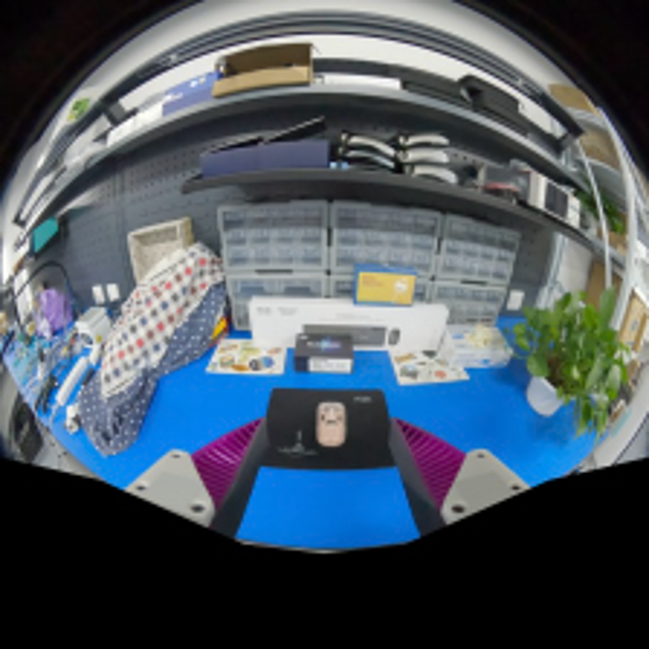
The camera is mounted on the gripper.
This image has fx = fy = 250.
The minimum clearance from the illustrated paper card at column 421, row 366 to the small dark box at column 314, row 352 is 11.8 cm.
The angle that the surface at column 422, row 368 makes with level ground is 0 deg.
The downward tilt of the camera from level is 32 deg.
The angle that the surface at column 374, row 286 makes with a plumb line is 0 deg.
